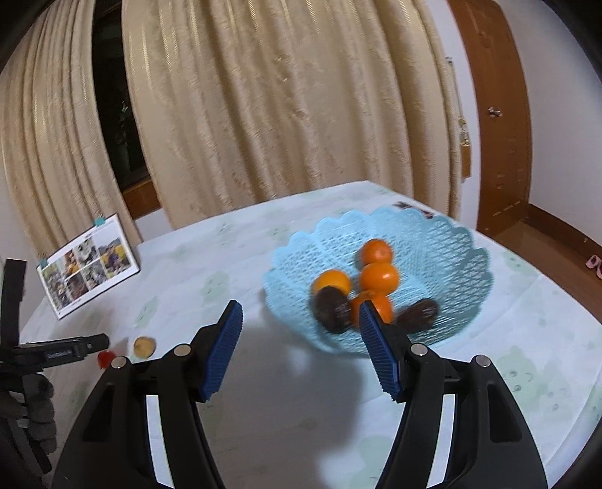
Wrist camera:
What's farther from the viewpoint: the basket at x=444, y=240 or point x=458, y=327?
The basket at x=444, y=240.

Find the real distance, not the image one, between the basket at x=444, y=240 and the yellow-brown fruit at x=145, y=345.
0.364 m.

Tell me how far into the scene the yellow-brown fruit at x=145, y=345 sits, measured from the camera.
0.207 m.

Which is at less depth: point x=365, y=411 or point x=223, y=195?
Point x=365, y=411.

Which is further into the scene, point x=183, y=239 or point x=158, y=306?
Point x=183, y=239.

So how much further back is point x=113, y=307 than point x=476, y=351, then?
0.184 m.

